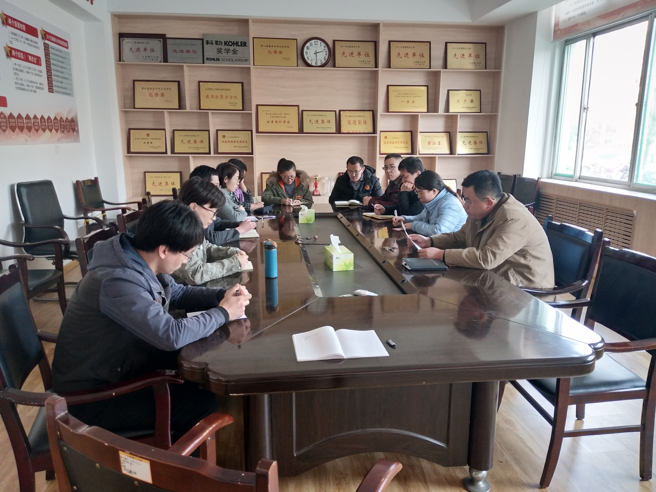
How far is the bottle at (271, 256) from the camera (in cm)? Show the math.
Opposite edges: (270, 240), (271, 278)
Actual size ≈ 18.5 cm
Size in pixels = √((271 − 270)² + (278 − 240)²) = 38 px
Focal length ≈ 490 px
Distance = focal length × actual size ÷ size in pixels = 490 × 18.5 ÷ 38 = 238.6 cm
